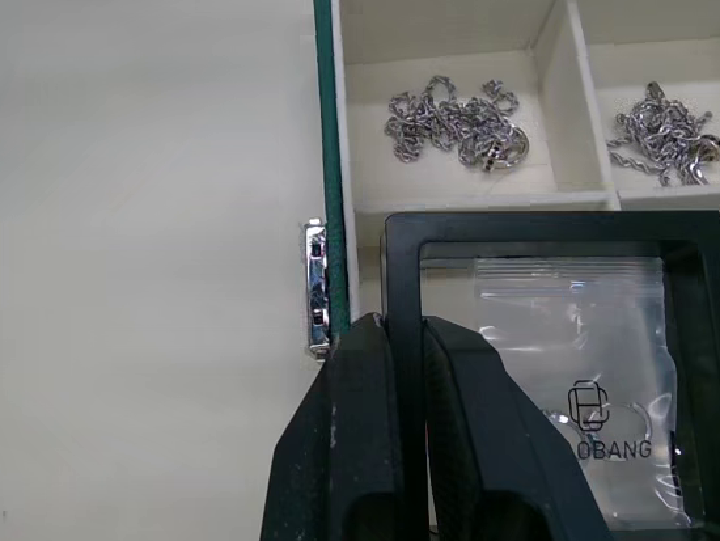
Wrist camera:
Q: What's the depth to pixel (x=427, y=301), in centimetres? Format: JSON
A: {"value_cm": 10.7}
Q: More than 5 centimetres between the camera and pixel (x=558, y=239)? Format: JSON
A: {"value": true}
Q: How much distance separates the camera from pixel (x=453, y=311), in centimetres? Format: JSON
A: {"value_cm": 10.8}
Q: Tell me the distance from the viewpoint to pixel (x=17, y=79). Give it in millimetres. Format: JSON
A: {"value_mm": 214}
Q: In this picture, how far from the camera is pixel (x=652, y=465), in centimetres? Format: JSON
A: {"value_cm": 9.6}
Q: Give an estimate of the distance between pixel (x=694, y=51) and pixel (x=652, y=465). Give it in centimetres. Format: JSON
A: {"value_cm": 17.9}
